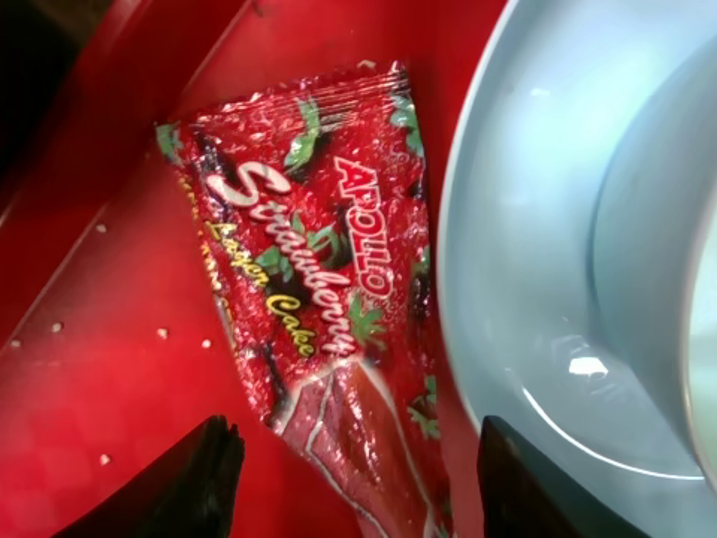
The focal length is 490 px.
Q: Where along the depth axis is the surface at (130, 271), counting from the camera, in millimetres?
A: about 116 millimetres
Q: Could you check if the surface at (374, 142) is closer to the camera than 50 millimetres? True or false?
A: false
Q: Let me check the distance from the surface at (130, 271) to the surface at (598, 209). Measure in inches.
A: about 4 inches
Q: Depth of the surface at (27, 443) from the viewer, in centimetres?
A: about 13 centimetres
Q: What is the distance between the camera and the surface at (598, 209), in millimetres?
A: about 116 millimetres
